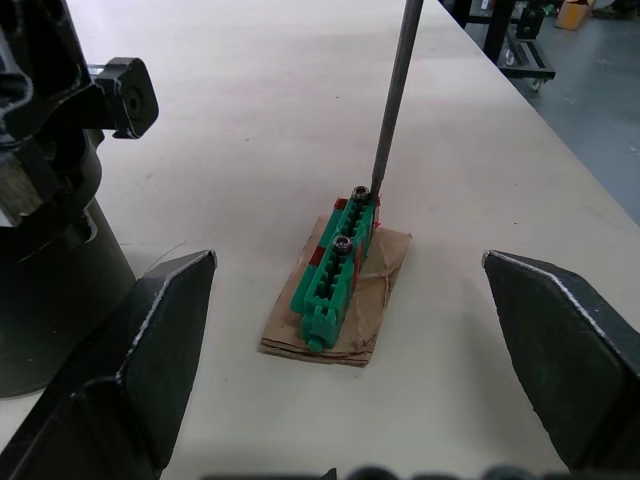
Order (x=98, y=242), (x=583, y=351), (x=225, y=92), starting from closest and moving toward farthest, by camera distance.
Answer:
(x=583, y=351) < (x=98, y=242) < (x=225, y=92)

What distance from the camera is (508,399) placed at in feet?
0.285

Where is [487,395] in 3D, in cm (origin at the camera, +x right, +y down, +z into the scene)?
(3.7, 3.5, 8.7)

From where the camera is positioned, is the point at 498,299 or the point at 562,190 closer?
the point at 498,299

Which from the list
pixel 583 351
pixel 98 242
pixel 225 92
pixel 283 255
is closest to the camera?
pixel 583 351

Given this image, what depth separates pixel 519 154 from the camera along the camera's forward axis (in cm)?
16.1

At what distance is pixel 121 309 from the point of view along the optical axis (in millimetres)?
68

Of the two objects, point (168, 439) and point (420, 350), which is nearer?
point (168, 439)

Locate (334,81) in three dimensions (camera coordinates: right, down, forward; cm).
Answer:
(0.8, -8.5, 21.6)

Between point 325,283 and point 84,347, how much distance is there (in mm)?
52

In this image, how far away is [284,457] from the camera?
0.078m

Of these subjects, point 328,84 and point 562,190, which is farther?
point 328,84

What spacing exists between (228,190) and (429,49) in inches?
7.25

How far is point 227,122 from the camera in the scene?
182mm

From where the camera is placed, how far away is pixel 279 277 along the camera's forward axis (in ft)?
0.373

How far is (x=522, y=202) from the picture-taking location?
5.40 inches

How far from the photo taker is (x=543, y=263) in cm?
8.3

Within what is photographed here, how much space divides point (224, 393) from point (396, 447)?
0.126 feet

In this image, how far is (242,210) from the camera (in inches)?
5.31

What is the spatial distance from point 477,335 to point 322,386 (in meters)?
0.041

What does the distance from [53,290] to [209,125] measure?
0.388 ft

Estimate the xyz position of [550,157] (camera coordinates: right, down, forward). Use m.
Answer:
(0.093, -0.032, 0.158)

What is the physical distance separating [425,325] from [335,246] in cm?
3.1
